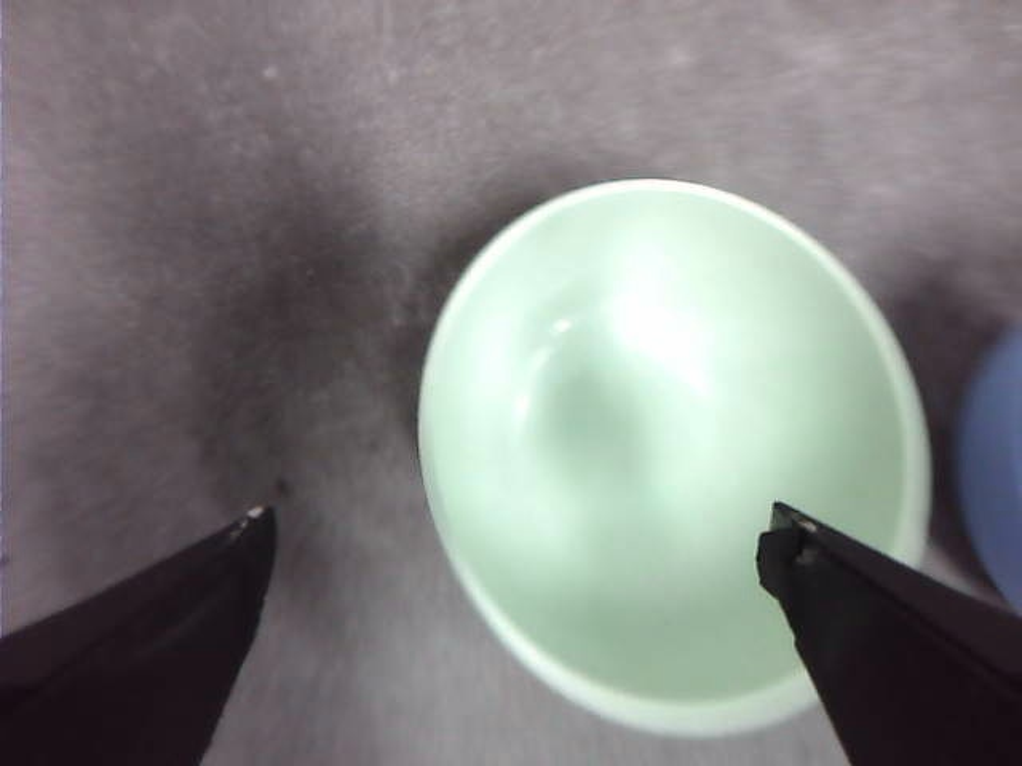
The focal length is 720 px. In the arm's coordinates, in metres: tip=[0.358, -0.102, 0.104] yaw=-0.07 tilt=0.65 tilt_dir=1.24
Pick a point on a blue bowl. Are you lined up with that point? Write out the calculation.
Blue bowl: at (992, 415)
Where the gripper would land, going straight down: (486, 545)
Error right in the image ≈ 0.162 m
Error up in the image ≈ 0.040 m
Image right, in the arm's axes = (cos(yaw), sin(yaw)) = (cos(-0.07), sin(-0.07)) = (0.998, -0.070)
Image up, in the arm's axes = (-sin(yaw), cos(yaw)) = (0.070, 0.998)
Move = error right × image right + error up × image up = 0.162 × (0.998, -0.070) + 0.040 × (0.070, 0.998) = (0.164, 0.029) m
Goal = tip + move = (0.358, -0.102) + (0.164, 0.029) = (0.522, -0.073) m
Length of the move = √(0.164² + 0.029²) = 0.167 m
Lined up (within 0.02 m)? 0.167 ≥ 0.02, so no
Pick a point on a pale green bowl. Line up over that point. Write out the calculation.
Pale green bowl: at (658, 366)
Where the gripper would land, going straight down: (486, 545)
Error right in the image ≈ 0.062 m
Error up in the image ≈ 0.059 m
Image right, in the arm's axes = (cos(yaw), sin(yaw)) = (cos(-0.07), sin(-0.07)) = (0.998, -0.070)
Image up, in the arm's axes = (-sin(yaw), cos(yaw)) = (0.070, 0.998)
Move = error right × image right + error up × image up = 0.062 × (0.998, -0.070) + 0.059 × (0.070, 0.998) = (0.066, 0.055) m
Goal = tip + move = (0.358, -0.102) + (0.066, 0.055) = (0.424, -0.047) m
Length of the move = √(0.066² + 0.055²) = 0.086 m
Lined up before moving (within 0.02 m)? 0.086 ≥ 0.02, so no
